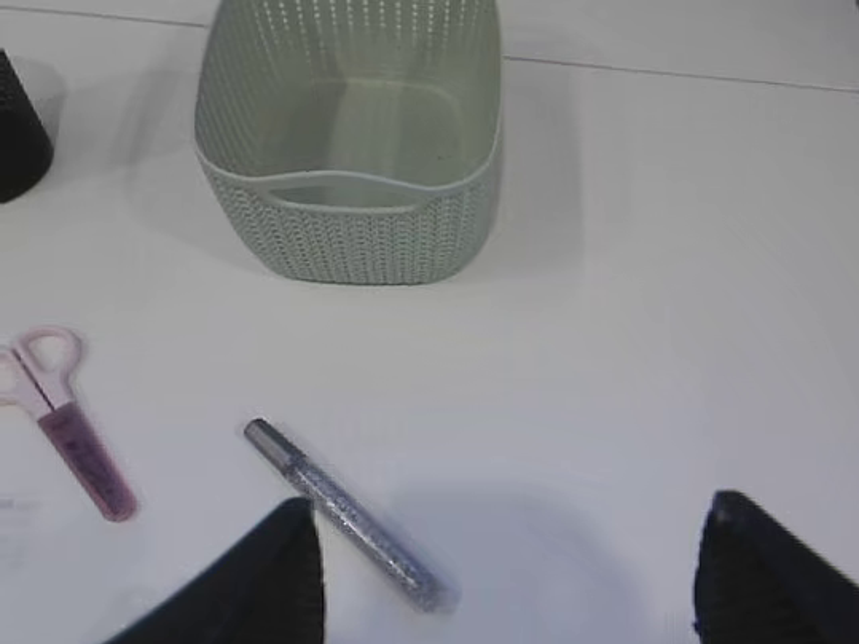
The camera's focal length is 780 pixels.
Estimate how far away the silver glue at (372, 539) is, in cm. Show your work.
Physical size ≈ 13.0 cm
Edges: (251, 420), (440, 606)
Size in the image = sqrt((440 - 251)^2 + (606 - 420)^2) = 265 px
Distance from the camera = focal length * physical size / size in the image = 780 * 13.0 / 265 = 38.3 cm
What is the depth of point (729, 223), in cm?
50.4
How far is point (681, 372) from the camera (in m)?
0.438
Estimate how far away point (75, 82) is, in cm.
52.7
